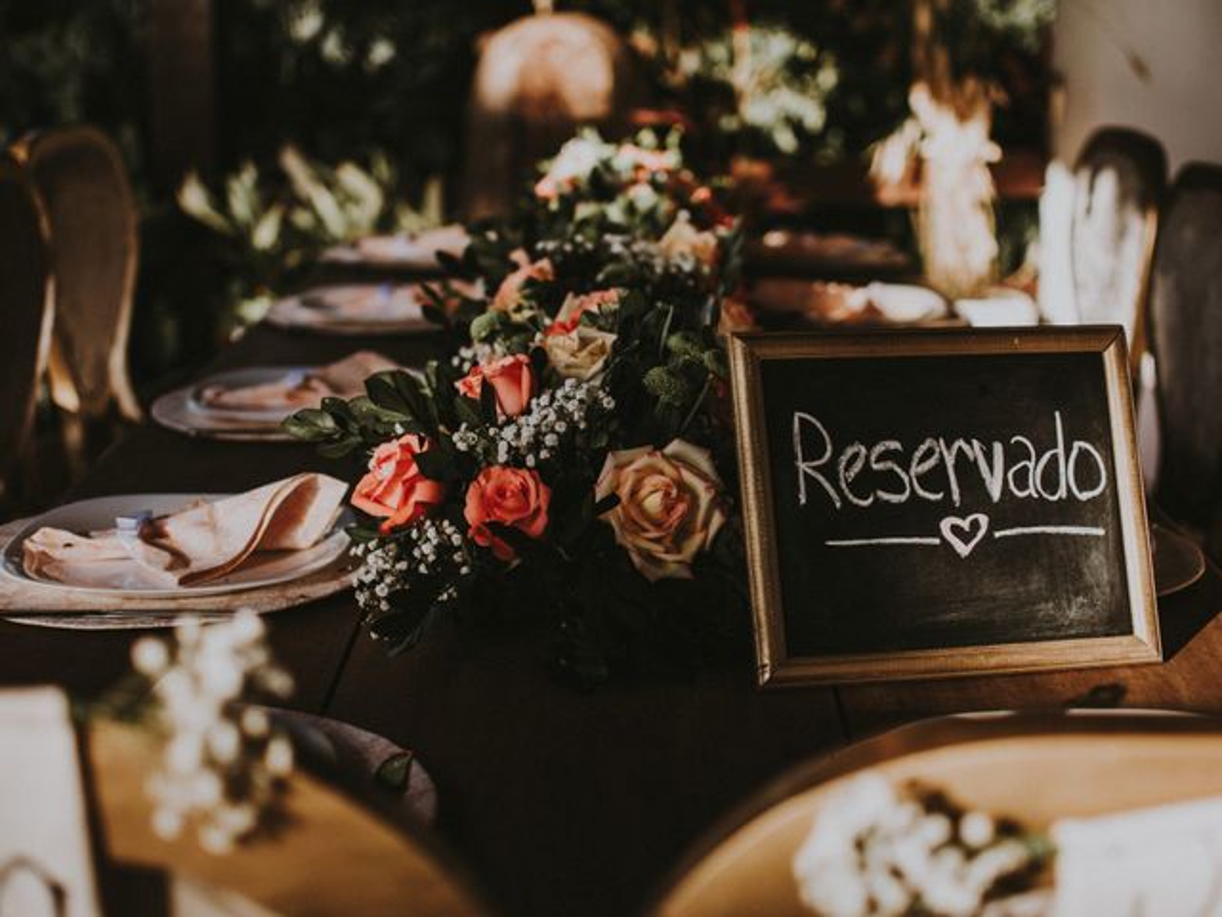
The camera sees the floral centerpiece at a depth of 1.8 m.
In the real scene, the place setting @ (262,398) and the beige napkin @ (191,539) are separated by 0.6 m, point to point.
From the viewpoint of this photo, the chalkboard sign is 1.7 m away.
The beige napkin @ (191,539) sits 1.9 m from the camera.
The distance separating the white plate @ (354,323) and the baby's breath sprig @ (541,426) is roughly 1.3 m.
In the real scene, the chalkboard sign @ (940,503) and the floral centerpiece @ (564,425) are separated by 0.3 m, point to point.
